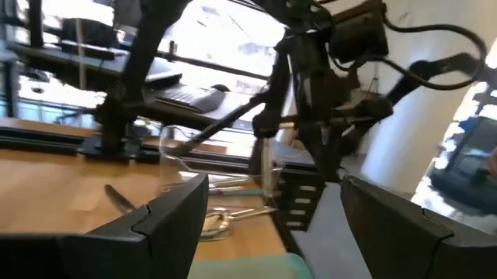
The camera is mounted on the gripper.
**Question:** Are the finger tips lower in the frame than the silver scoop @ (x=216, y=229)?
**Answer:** No.

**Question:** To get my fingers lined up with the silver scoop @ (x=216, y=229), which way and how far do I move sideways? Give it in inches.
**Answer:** It's 2.9 inches to the left.

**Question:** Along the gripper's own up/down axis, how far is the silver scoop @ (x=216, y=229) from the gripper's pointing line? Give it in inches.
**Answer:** The silver scoop @ (x=216, y=229) is 9.6 inches down.

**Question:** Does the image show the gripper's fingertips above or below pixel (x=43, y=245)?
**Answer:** The gripper's fingertips appear above pixel (x=43, y=245) in the image.

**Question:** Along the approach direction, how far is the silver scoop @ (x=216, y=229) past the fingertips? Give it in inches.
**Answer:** About 10.6 inches along the axis.

